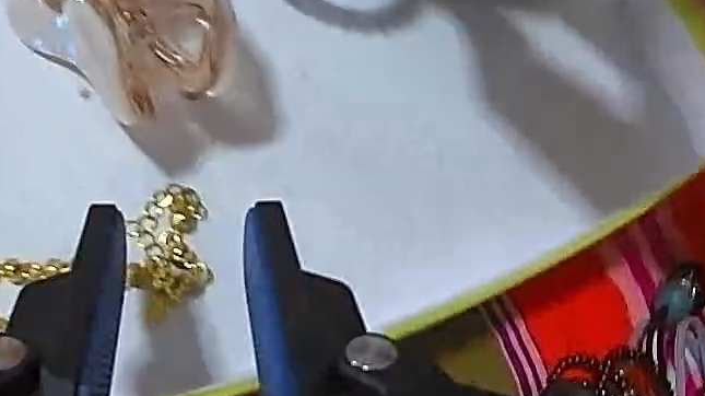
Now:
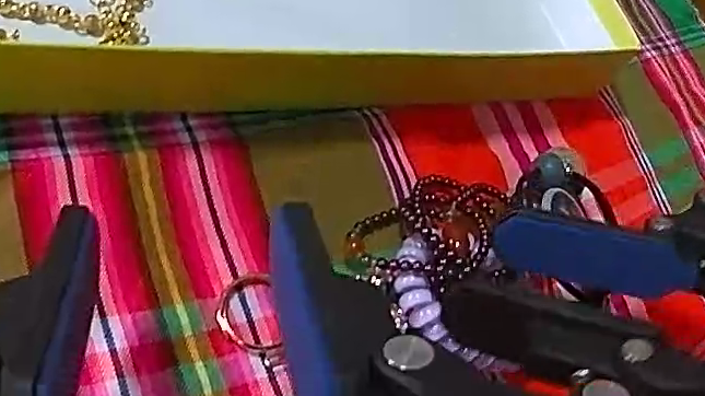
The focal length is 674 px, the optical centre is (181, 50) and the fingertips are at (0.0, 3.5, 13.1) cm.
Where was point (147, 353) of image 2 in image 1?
out of view
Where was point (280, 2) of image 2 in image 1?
[372, 179]
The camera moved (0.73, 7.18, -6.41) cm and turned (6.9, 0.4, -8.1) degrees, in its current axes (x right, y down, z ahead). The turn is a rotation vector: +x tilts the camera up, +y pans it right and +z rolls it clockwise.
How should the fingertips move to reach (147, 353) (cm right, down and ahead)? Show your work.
Same point in image 1: out of view, so can't triangulate
Depth ≈ 14.8 cm
Right of the camera ≈ -0.8 cm
Down from the camera ≈ 7.2 cm
Offset = (right, down, depth) - fingertips = (-0.8, 7.2, 14.8) - (0.0, 3.5, 13.1) = (-0.8, 3.7, 1.7) cm
Between the fingers? no
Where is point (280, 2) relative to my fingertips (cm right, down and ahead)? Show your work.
Same point in image 1: (372, 179)
Lens distortion: small
Without the rotation = (372, 179) rotated by (-6.9, -0.4, 8.1) degrees = (347, 291)
Disparity in y = 291 - 2 = 289 px
Pixels from centre = 291 - 50 = 241 px
Depth = (focal length * move down - pixels from centre * move ahead) / disparity = (674 * 7.18 - 241 * (-6.41)) / 289 = (4839.32 - (-1544.81)) / 289 = 6384.13 / 289 = 22.1 cm
Right of the camera = (x - centre x) * depth / focal length = (280 - 181) * 22.1 / 674 = 3.2 cm
Down from the camera = (y - centre y) * depth / focal length = (2 - 50) * 22.1 / 674 = -1.6 cm
Offset = (right, down, depth) - fingertips = (3.2, -1.6, 22.1) - (0.0, 3.5, 13.1) = (3.2, -5.1, 9.0) cm
Between the fingers? no
